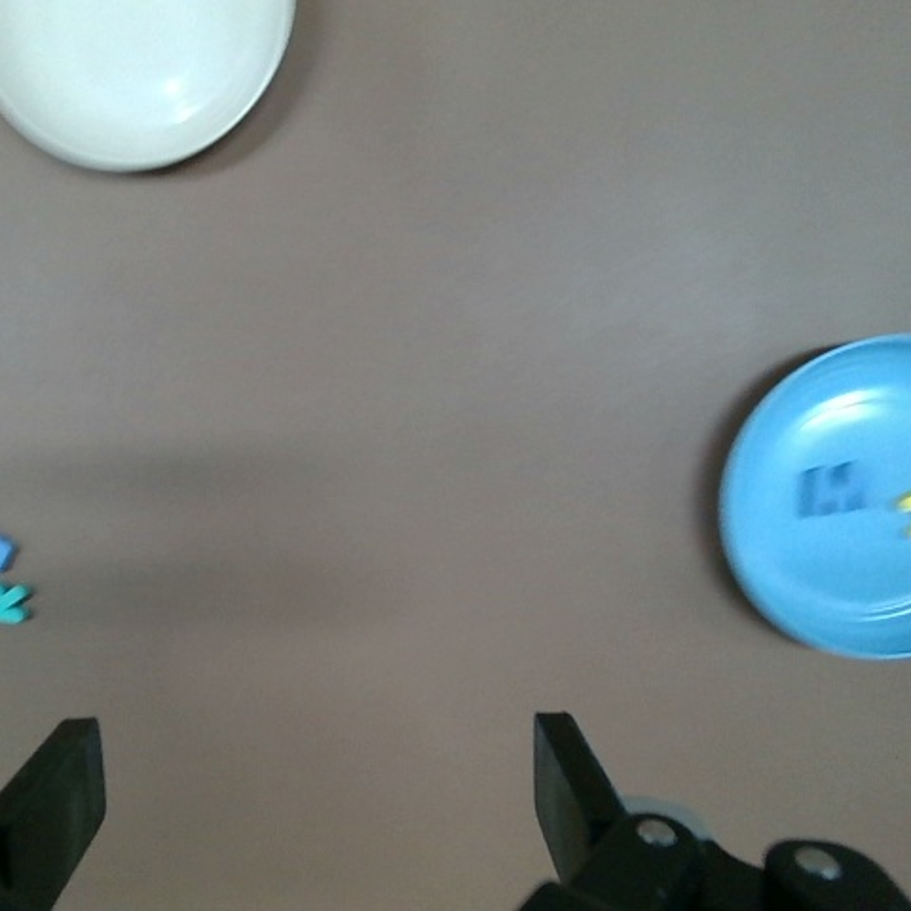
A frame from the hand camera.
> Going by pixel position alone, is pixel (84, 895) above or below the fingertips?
below
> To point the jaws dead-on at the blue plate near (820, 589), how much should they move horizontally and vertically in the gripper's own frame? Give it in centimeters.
right 30, down 6
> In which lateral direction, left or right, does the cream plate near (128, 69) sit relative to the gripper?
left
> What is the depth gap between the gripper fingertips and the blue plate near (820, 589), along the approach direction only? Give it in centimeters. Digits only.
29
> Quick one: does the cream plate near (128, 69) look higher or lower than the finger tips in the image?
higher
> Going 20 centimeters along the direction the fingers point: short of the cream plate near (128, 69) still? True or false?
true
